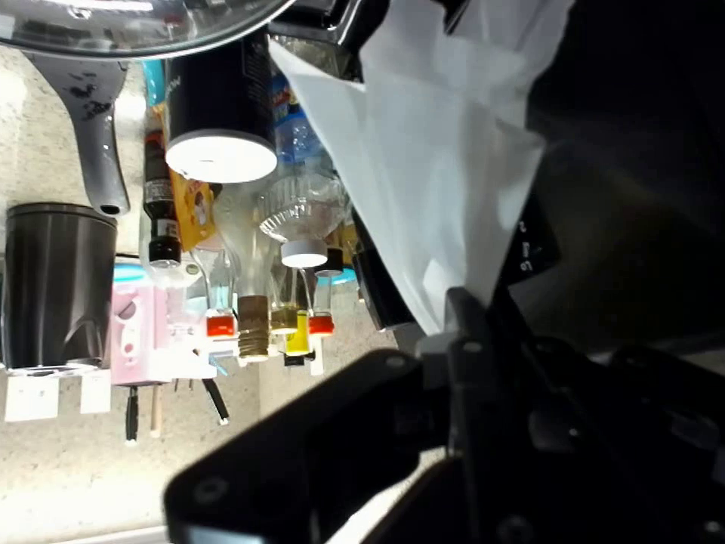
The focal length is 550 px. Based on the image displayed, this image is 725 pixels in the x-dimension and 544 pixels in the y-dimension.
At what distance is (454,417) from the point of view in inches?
3.80

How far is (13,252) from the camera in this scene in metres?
0.84

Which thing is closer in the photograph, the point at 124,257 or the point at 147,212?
the point at 147,212

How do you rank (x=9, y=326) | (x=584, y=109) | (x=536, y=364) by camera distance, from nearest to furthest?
(x=536, y=364) < (x=584, y=109) < (x=9, y=326)

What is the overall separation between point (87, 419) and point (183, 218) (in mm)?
1200

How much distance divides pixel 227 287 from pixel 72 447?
121.6cm

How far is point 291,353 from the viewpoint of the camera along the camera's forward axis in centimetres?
73.3

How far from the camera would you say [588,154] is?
0.20 m

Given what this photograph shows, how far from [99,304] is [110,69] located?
600mm

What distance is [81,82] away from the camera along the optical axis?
363 mm

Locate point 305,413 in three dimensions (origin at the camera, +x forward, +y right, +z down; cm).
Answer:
(10.4, -1.1, 2.6)

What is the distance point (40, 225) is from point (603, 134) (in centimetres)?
85.0

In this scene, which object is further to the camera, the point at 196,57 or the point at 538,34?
the point at 196,57

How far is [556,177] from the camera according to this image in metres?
0.23

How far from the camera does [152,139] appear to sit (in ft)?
2.12

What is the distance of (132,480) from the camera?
1575 millimetres

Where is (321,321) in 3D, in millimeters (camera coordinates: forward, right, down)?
(680, -50, 61)

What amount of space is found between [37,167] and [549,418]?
2.519 feet

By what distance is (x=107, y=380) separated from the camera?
1.59 metres

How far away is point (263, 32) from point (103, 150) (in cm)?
16.8

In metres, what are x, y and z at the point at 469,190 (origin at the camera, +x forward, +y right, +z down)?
(0.172, 0.034, -0.025)

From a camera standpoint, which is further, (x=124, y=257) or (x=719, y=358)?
(x=124, y=257)

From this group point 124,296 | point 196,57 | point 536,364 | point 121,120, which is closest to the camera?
point 536,364
